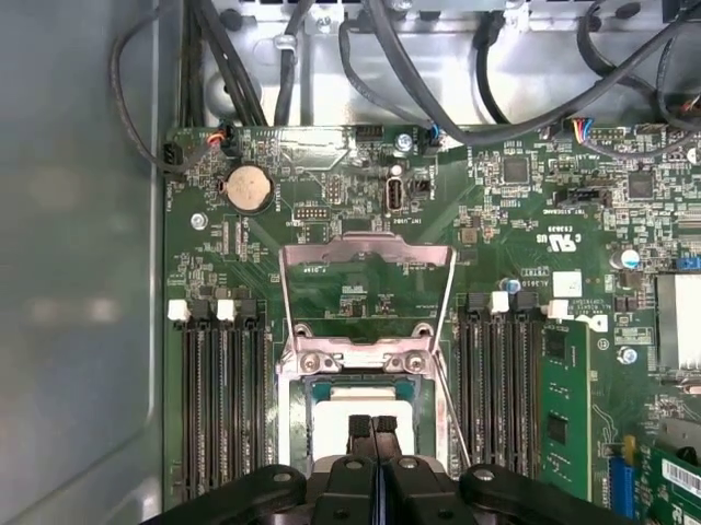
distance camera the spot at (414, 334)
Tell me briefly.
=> From where the picture was taken, the spot at (414, 334) is about 196 mm away.
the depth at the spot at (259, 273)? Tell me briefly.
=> The spot at (259, 273) appears at a camera distance of 198 mm.
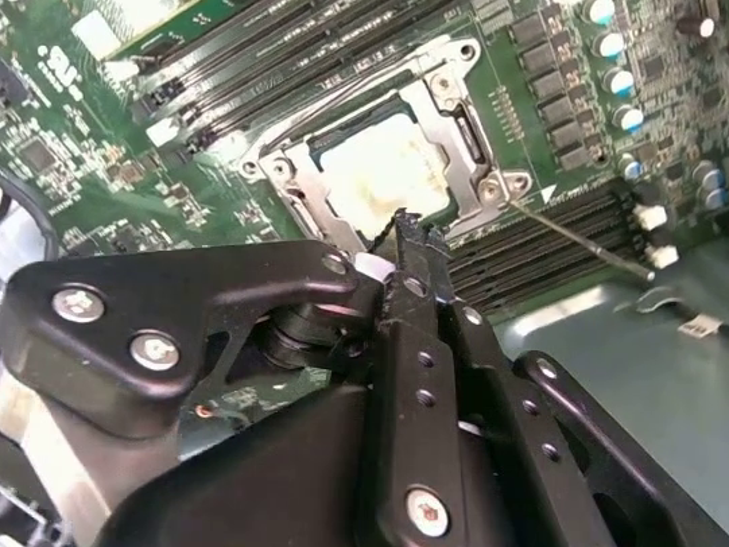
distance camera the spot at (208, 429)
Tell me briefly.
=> From where the picture was taken, the spot at (208, 429) is about 293 mm away.
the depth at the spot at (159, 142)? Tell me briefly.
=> The spot at (159, 142) appears at a camera distance of 193 mm.
